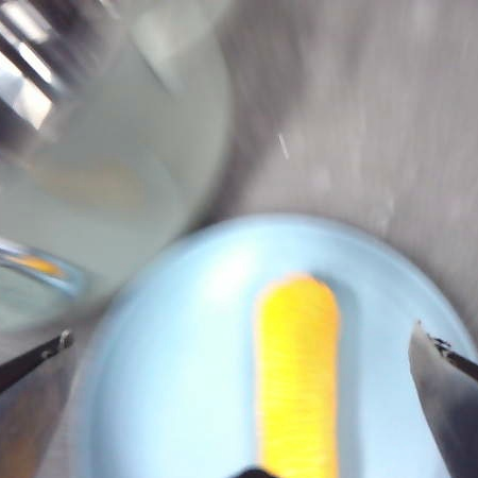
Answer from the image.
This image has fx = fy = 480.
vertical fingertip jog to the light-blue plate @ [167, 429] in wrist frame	4.3 inches down
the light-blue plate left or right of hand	left
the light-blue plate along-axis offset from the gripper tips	3.5 inches
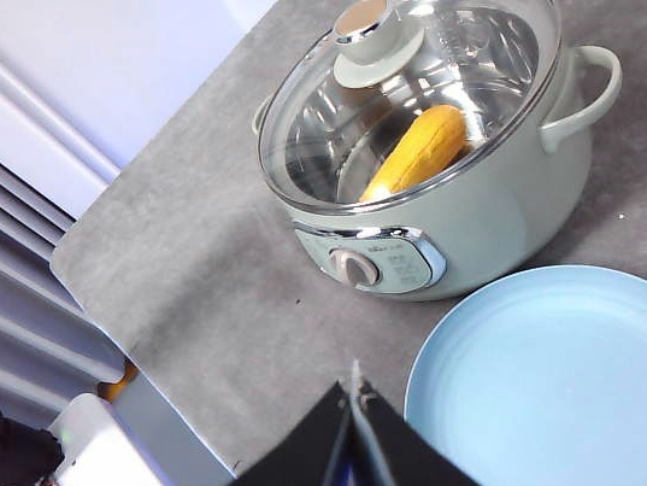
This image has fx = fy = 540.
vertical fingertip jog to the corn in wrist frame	1.0 inches up
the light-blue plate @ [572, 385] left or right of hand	right
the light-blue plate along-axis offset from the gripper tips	7.8 inches
